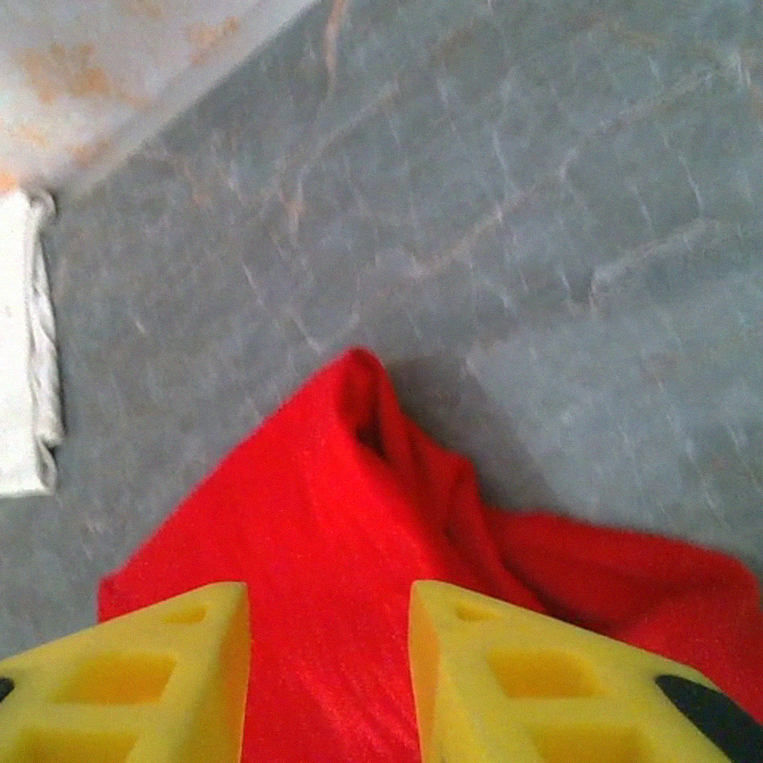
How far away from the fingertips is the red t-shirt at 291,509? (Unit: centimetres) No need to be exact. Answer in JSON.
{"answer_cm": 15}
